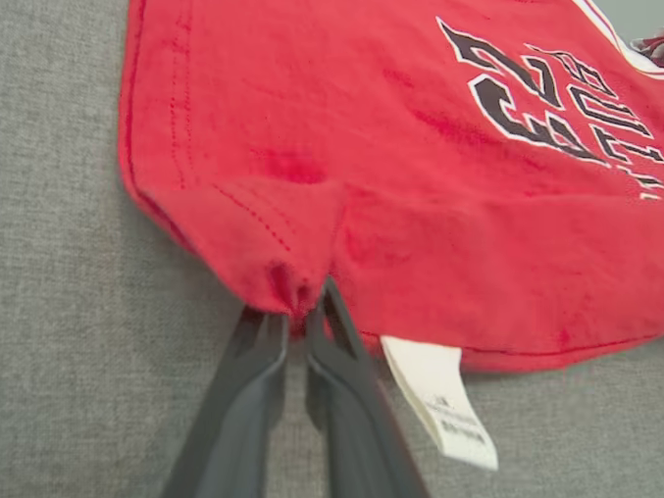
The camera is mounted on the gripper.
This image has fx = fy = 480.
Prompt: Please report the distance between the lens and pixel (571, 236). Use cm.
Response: It's about 18.6 cm away.

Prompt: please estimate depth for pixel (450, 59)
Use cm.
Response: Around 23.0 cm.

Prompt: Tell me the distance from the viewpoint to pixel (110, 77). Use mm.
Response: Maybe 138 mm.

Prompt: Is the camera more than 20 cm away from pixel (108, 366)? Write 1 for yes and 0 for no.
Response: 0

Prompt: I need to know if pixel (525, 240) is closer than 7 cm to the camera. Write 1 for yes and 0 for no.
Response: 0

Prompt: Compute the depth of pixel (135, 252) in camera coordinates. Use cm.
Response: Looks like 11.9 cm.

